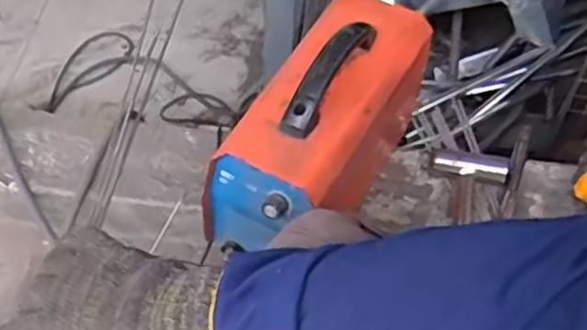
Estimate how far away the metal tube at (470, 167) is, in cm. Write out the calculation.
Edges: (430, 160), (510, 172)
Actual span ≈ 10.9 cm
Span in the image = √((510 - 430)² + (172 - 160)²) = 81 px
Focal length ≈ 710 px
Depth = focal length · actual span / span in the image = 710 · 10.9 / 81 = 95.5 cm
